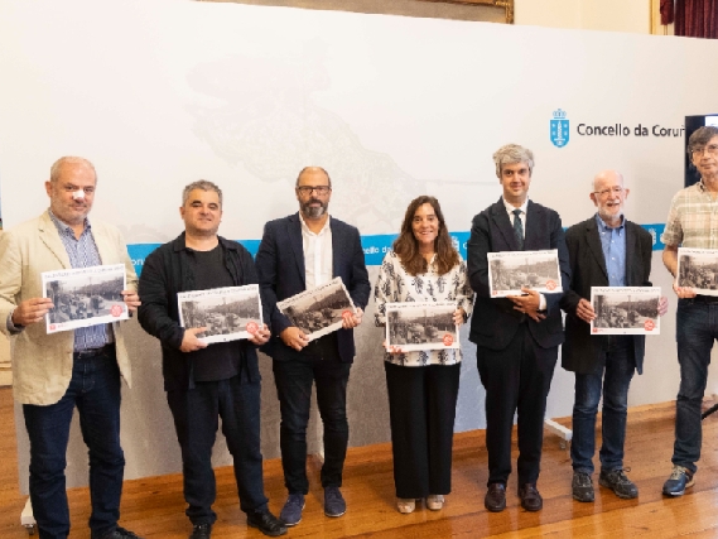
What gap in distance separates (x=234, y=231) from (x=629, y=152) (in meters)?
2.71

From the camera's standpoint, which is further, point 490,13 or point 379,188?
point 490,13

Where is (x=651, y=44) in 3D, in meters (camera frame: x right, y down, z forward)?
(1.99, -1.52, 4.50)

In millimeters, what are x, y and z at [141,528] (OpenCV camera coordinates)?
(-1029, 1227, 3195)

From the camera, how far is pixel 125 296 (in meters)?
2.70

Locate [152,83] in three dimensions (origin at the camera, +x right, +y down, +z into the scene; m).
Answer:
(-1.08, -0.97, 3.52)

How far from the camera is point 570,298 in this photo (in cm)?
320

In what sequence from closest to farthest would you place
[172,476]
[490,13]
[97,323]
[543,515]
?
[97,323]
[543,515]
[172,476]
[490,13]

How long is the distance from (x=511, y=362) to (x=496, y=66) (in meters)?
2.02

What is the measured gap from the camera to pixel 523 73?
4.21 metres

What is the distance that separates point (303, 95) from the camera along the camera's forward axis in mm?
3773

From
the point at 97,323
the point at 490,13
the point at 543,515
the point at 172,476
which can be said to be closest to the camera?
the point at 97,323

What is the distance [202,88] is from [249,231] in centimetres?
80

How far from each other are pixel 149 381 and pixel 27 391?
3.64ft

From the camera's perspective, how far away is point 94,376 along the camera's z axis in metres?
2.73

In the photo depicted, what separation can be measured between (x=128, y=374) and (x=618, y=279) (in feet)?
7.59

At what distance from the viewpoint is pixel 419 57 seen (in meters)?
3.99

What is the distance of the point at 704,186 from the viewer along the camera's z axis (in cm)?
318

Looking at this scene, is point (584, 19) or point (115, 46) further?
point (584, 19)

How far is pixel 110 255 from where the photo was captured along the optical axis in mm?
2796

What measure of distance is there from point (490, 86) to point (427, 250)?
1.58 m

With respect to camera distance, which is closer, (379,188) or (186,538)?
(186,538)

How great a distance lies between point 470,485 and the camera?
3549 mm
